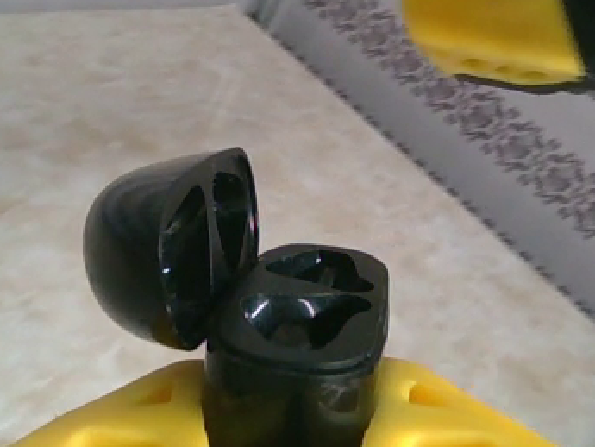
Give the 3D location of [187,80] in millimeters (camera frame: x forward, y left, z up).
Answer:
(740, 123, 159)

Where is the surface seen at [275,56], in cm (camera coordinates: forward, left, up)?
(88.0, 3.0, 22.1)

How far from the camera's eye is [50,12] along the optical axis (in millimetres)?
722

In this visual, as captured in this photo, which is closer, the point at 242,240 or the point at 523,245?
the point at 242,240

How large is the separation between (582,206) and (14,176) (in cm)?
61.5

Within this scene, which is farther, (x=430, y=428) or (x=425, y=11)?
(x=425, y=11)

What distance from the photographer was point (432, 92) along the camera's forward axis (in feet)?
2.872

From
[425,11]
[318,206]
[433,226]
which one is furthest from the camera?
[433,226]

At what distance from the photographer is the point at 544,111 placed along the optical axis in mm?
793

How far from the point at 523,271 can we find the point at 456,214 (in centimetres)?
9.5

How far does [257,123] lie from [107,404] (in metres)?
0.676

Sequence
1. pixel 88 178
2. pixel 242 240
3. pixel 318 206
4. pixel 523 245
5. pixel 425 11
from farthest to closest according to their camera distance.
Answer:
pixel 523 245 → pixel 318 206 → pixel 88 178 → pixel 425 11 → pixel 242 240

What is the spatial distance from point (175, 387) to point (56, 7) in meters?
0.749

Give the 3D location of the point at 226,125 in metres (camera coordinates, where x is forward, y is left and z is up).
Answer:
(0.709, 0.075, 0.104)

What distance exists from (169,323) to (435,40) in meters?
0.143

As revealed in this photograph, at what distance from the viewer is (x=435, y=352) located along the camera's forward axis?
598 mm

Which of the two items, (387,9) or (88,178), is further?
(387,9)

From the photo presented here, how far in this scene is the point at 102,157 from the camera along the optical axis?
0.585 metres

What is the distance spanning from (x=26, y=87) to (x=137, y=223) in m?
0.593

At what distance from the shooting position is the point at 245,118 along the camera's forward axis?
0.739 metres

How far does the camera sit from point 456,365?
598 mm

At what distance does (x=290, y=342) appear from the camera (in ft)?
0.270

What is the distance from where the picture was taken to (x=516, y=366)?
0.633 metres
